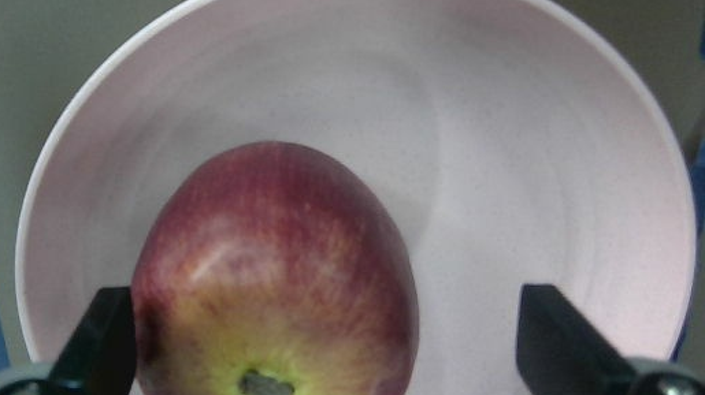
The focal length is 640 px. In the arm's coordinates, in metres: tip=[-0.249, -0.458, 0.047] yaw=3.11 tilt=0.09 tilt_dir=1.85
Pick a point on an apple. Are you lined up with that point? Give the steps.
Apple: at (274, 302)
Spot straight below the gripper: (323, 304)
Error right in the picture ≈ -0.012 m
Error up in the picture ≈ 0.013 m
Picture right, in the arm's axes = (cos(yaw), sin(yaw)) = (cos(3.11), sin(3.11)) = (-1.000, 0.032)
Picture up, in the arm's axes = (-sin(yaw), cos(yaw)) = (-0.032, -1.000)
Move = error right × picture right + error up × picture up = -0.012 × (-1.000, 0.032) + 0.013 × (-0.032, -1.000) = (0.012, -0.013) m
Goal = tip + move = (-0.249, -0.458) + (0.012, -0.013) = (-0.237, -0.471) m
Length of the move = √(0.012² + (-0.013)²) = 0.018 m
Lined up (within 0.02 m)? 0.018 < 0.02, so yes
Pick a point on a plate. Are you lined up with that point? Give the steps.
Plate: at (514, 167)
Spot straight below the gripper: (323, 304)
Error right in the picture ≈ 0.062 m
Error up in the picture ≈ 0.019 m
Picture right, in the arm's axes = (cos(yaw), sin(yaw)) = (cos(3.11), sin(3.11)) = (-1.000, 0.032)
Picture up, in the arm's axes = (-sin(yaw), cos(yaw)) = (-0.032, -1.000)
Move = error right × picture right + error up × picture up = 0.062 × (-1.000, 0.032) + 0.019 × (-0.032, -1.000) = (-0.063, -0.017) m
Goal = tip + move = (-0.249, -0.458) + (-0.063, -0.017) = (-0.312, -0.475) m
Length of the move = √((-0.063)² + (-0.017)²) = 0.065 m
Lined up (within 0.02 m)? 0.065 ≥ 0.02, so no
